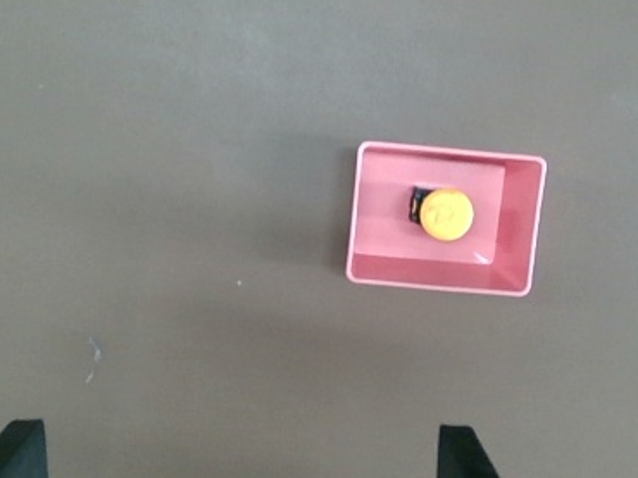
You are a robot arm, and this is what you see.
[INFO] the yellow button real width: 43 millimetres.
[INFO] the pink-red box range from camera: 554 millimetres.
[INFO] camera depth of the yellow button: 500 millimetres.
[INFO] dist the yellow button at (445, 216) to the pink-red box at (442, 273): 73 millimetres.
